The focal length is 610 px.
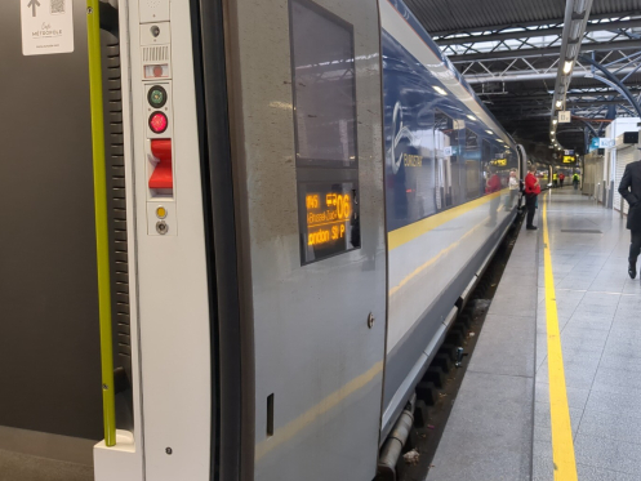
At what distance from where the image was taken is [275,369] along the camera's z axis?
5.91ft

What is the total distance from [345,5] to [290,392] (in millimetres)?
1428

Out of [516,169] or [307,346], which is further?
[516,169]

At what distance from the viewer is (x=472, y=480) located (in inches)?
130

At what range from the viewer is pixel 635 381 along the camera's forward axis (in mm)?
4752

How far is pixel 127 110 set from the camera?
1.78 meters

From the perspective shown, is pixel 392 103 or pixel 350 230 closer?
pixel 350 230

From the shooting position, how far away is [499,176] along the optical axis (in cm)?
1211

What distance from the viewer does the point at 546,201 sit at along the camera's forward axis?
35618mm

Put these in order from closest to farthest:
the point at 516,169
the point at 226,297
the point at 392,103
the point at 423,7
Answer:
the point at 226,297 < the point at 392,103 < the point at 423,7 < the point at 516,169

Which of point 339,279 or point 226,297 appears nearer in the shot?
point 226,297

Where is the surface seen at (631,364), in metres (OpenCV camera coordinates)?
(2.65, 1.05, 5.14)

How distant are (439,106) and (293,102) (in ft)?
10.9

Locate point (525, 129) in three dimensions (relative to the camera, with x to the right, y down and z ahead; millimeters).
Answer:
(17419, -9420, 51508)

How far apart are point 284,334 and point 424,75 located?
3119mm

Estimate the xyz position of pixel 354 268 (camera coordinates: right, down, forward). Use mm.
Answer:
(127, 107, 2320)

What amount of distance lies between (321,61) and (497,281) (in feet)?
30.7

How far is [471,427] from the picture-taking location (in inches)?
155

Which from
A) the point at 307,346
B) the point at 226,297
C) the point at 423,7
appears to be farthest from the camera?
the point at 423,7

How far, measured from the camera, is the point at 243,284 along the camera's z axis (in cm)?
166

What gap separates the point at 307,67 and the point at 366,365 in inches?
47.4

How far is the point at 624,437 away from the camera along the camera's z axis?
377 cm

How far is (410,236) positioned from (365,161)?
135 centimetres
